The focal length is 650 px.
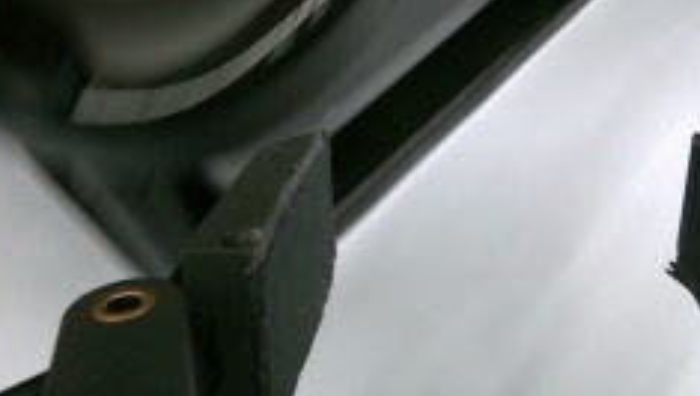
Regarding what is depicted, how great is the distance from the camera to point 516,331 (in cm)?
21.0

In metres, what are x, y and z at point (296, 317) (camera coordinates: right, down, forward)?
(-0.006, 0.015, 0.087)

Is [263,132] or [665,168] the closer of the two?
[263,132]

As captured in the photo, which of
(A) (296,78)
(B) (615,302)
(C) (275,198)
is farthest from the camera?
(B) (615,302)

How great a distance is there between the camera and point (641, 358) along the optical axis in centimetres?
19.8

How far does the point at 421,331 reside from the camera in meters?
0.216

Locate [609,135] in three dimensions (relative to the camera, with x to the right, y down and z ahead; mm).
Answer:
(102, -24, 242)

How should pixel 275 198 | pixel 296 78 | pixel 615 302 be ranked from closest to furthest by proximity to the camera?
pixel 275 198, pixel 296 78, pixel 615 302

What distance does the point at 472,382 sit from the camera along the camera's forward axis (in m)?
0.204

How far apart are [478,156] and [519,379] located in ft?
0.284

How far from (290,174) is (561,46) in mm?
217

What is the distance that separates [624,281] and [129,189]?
6.12 inches

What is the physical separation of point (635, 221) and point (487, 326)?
0.219 feet

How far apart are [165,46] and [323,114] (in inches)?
4.70

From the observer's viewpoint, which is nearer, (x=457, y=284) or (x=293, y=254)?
(x=293, y=254)

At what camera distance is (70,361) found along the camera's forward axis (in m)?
0.065

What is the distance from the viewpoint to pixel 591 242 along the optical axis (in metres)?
0.221

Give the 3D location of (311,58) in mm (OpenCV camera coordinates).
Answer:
(-8, -32, 148)

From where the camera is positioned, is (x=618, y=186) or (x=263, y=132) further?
(x=618, y=186)

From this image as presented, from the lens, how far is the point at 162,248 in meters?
0.190

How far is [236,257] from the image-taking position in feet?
0.238

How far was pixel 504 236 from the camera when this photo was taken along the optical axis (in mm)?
229

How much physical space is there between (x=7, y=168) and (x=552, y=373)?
224 millimetres
